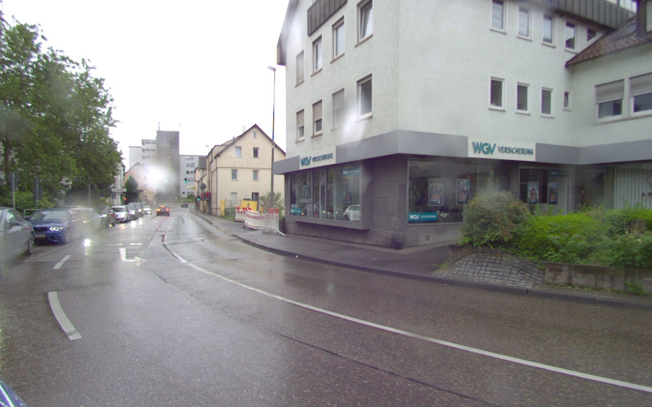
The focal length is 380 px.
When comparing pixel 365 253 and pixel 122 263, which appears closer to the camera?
pixel 122 263

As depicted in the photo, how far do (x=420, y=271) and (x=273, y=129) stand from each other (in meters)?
16.9

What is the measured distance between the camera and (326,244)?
1487 centimetres

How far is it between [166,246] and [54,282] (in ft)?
27.5

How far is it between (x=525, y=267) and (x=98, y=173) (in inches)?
1427

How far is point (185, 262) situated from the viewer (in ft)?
35.7

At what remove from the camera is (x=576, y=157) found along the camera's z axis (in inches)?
597

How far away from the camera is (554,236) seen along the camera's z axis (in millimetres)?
7809

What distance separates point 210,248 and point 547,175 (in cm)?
1575

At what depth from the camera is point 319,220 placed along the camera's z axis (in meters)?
16.2

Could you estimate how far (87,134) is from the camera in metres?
35.2

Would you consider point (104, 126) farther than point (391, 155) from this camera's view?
Yes

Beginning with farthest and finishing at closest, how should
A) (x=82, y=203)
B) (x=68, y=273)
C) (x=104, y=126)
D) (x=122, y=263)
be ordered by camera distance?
(x=82, y=203) → (x=104, y=126) → (x=122, y=263) → (x=68, y=273)

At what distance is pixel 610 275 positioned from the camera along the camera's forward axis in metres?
7.00

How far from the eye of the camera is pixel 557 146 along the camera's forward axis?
14.6m

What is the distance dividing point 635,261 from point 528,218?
2.00 metres

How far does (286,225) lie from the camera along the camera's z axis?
20.2m

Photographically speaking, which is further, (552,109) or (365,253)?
(552,109)

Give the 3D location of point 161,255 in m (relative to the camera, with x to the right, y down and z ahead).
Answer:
(-5.39, 1.67, 12.15)

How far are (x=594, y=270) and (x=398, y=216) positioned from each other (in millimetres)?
5655

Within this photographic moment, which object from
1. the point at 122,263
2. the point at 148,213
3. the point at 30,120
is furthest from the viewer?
the point at 148,213

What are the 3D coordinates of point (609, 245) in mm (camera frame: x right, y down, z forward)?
(5536, 800, 7756)

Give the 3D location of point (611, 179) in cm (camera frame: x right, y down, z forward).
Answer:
(1093, -89, 1519)
